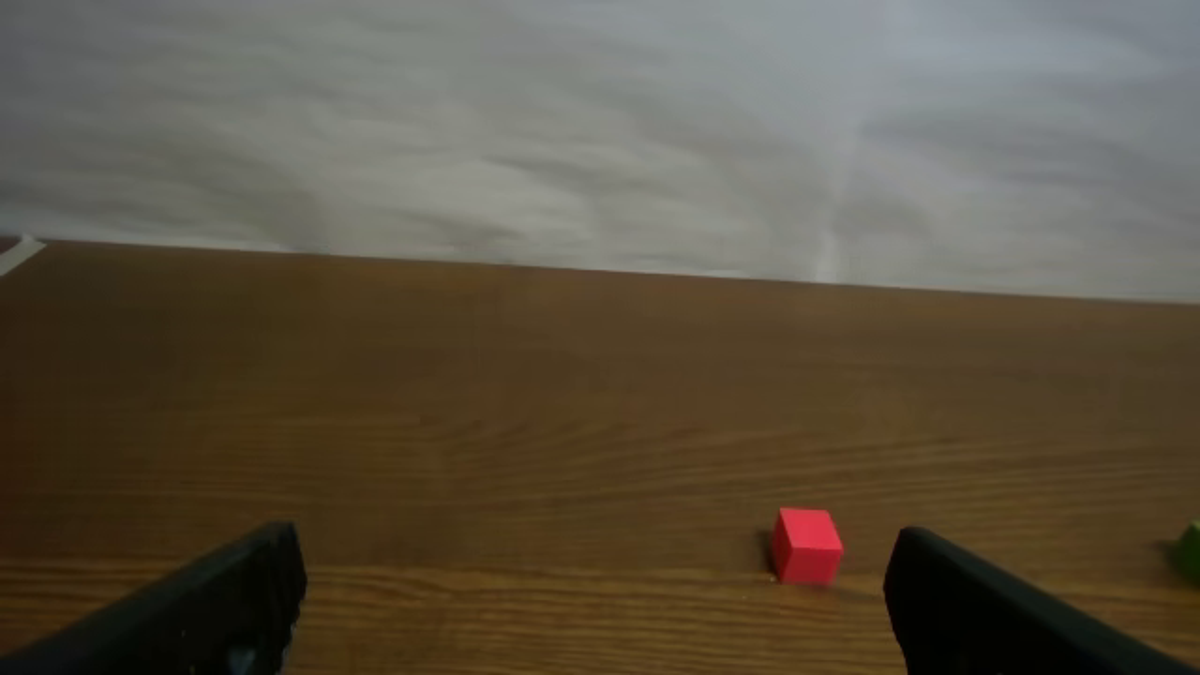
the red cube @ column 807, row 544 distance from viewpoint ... 304mm
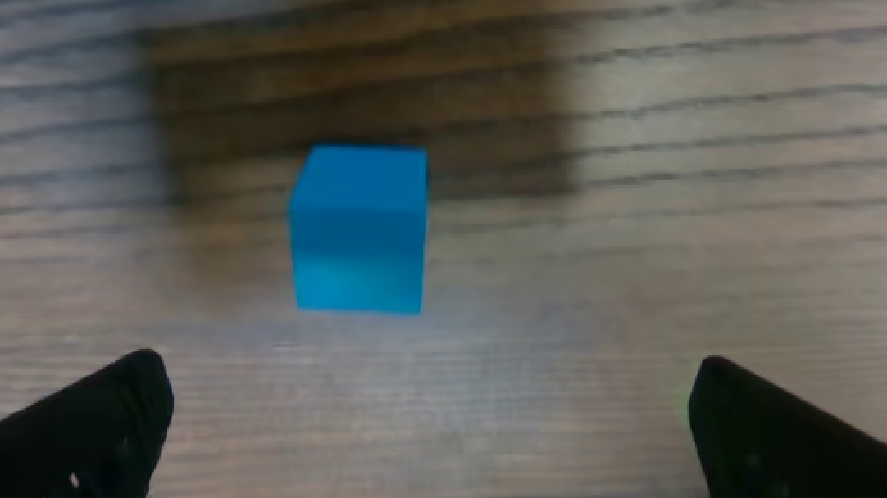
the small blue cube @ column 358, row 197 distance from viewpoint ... 104mm
